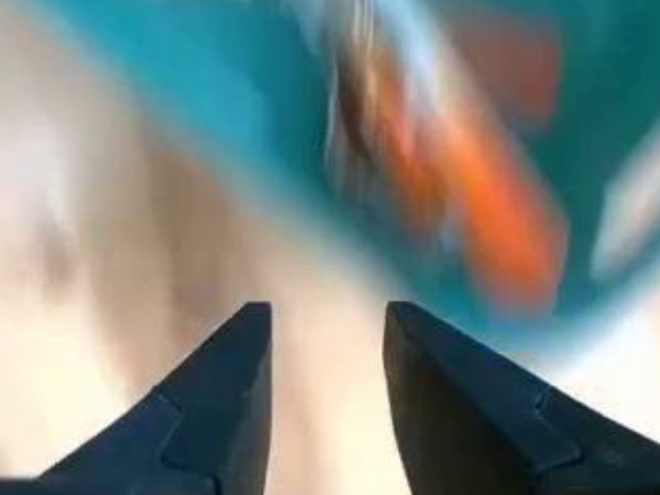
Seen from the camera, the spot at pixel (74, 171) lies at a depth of 21cm.
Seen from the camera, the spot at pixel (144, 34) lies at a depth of 20cm.
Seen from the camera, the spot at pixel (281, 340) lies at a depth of 23cm.
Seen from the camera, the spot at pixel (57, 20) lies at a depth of 16cm.
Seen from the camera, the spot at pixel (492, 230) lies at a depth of 18cm.
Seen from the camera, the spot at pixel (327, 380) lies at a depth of 24cm.
